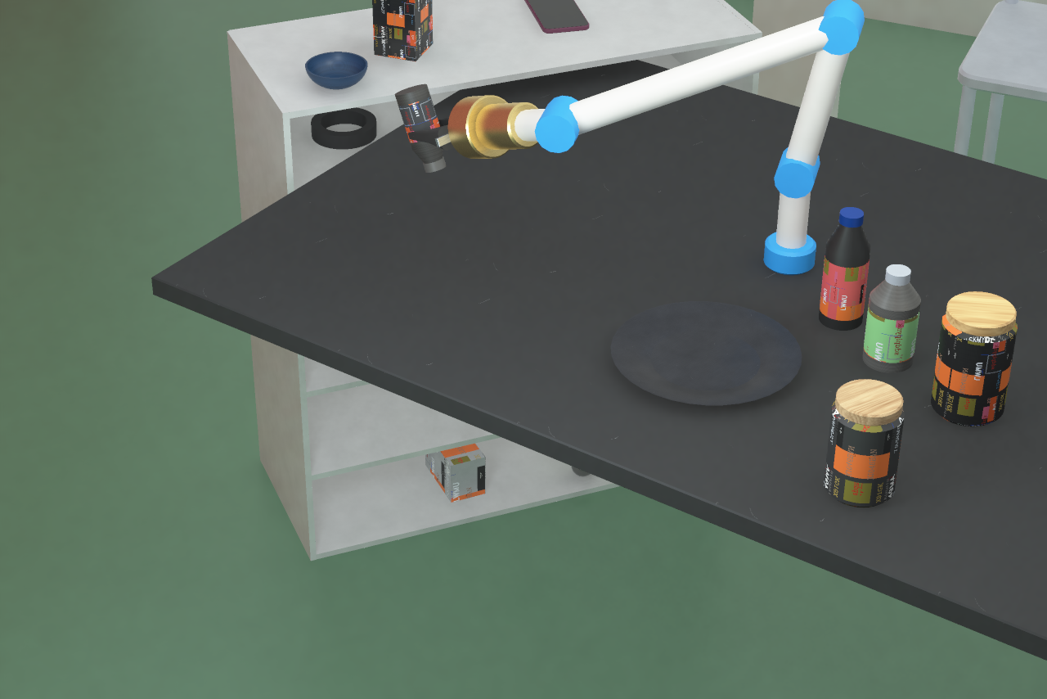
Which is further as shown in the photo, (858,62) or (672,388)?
(858,62)

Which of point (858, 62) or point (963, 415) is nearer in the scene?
point (963, 415)

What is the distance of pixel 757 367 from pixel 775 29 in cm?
203.6

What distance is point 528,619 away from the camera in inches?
133.96

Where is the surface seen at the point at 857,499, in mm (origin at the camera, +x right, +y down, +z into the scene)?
(376, 169, 2322)

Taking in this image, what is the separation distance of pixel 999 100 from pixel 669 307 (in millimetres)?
2092

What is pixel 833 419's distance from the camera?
2.30 m

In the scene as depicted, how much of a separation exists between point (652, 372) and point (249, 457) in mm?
1403

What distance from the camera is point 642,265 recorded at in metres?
2.78

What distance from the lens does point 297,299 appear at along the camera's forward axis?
8.864 ft

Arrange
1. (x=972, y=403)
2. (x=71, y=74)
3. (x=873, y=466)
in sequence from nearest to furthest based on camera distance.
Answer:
(x=873, y=466) → (x=972, y=403) → (x=71, y=74)

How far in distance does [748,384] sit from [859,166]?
62.1 centimetres

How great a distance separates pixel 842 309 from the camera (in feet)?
8.63

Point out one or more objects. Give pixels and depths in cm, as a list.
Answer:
- plate (706, 353): 259.3 cm
- bottle (845, 273): 260.0 cm

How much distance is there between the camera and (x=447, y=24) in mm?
3333

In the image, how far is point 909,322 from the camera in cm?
252.8

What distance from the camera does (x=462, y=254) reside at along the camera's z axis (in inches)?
110.25

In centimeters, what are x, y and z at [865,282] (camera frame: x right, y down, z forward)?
(43.4, -8.5, 262.1)
